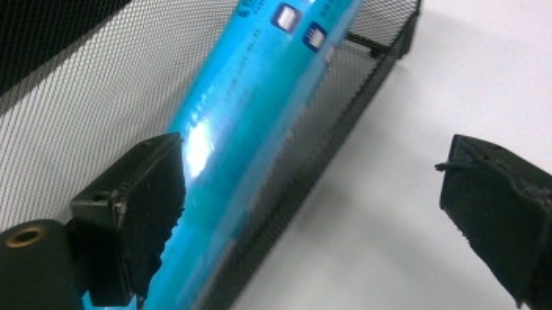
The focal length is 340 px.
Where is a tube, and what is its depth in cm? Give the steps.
Location: (261, 107)
Opposite edges: (185, 96), (281, 145)
Apparent size = √((281 − 185)² + (145 − 96)²) = 108 px
Physical size ≈ 5.4 cm
Depth = focal length × physical size ÷ apparent size = 340 × 5.4 ÷ 108 = 17.0 cm
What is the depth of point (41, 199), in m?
0.277
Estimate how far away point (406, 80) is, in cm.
27.1
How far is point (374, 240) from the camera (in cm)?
22.1
